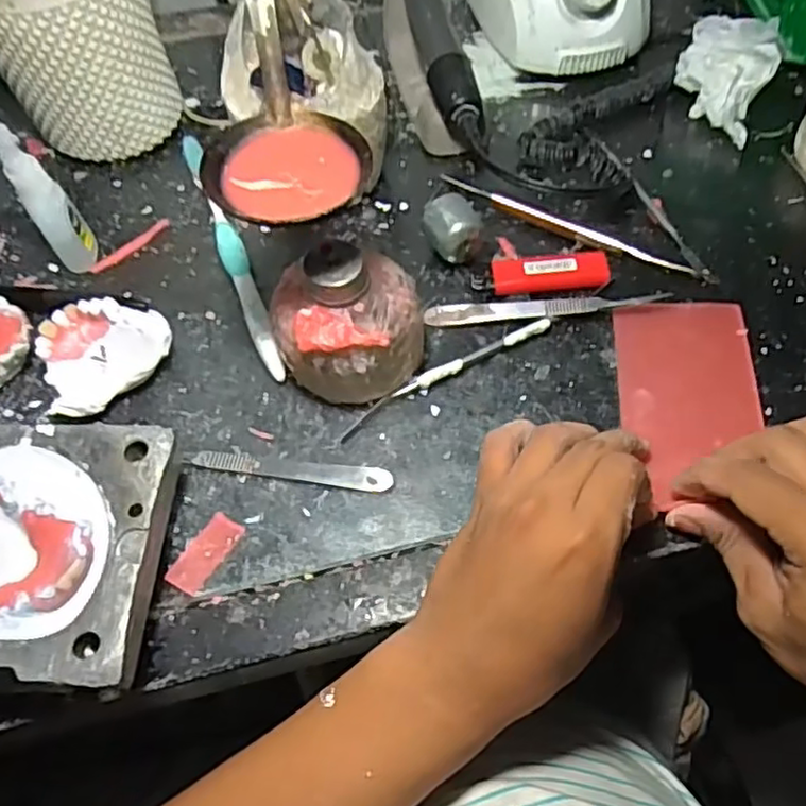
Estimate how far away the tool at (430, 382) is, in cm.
38.4
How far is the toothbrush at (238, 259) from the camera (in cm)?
41.3
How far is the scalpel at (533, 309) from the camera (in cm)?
40.5
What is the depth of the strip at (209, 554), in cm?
33.8
